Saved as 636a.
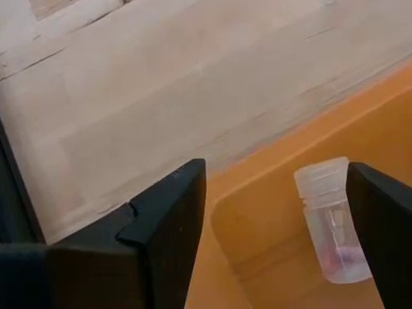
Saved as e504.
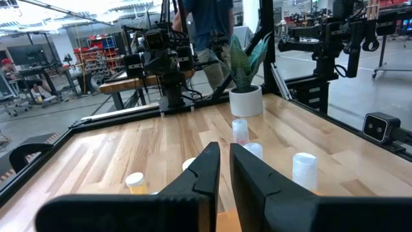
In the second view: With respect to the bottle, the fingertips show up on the right side of the frame.
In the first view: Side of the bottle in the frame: right.
